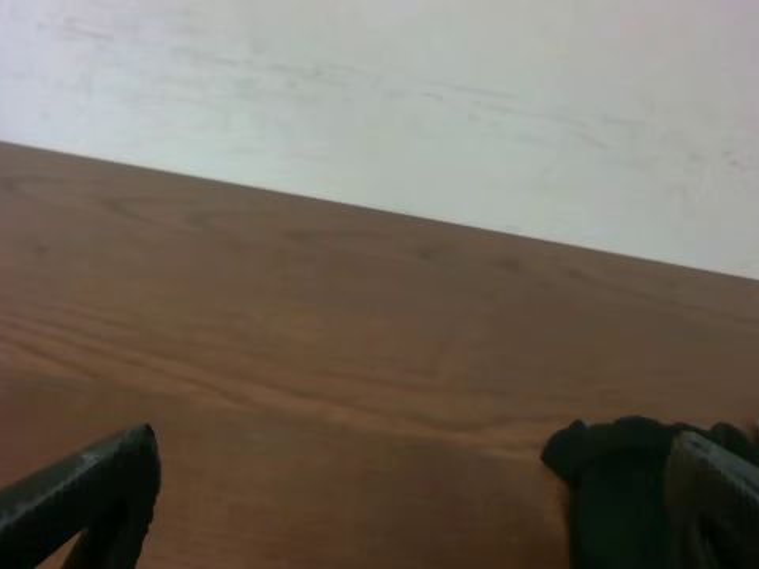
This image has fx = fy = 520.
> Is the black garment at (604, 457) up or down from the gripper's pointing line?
down
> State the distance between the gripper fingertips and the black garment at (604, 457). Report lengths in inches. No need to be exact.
9 inches
